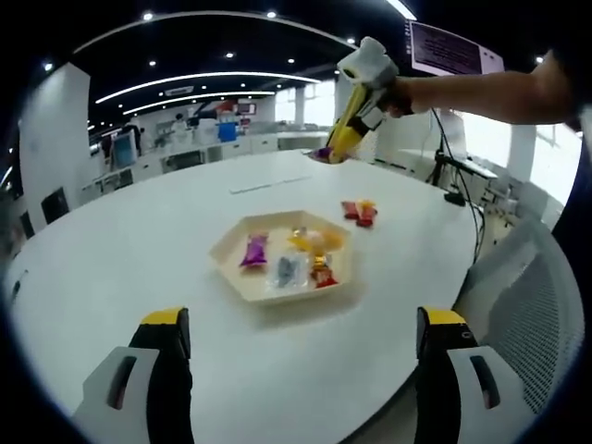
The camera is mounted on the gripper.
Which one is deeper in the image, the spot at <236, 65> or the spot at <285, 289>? the spot at <236, 65>
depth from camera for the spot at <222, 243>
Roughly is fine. 0.28 m
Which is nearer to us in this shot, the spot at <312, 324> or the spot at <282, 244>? the spot at <312, 324>
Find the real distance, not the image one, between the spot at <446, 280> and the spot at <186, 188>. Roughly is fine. 0.79 m
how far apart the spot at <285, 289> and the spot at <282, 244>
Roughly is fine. 0.11 m
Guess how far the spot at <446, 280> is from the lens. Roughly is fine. 0.25 m
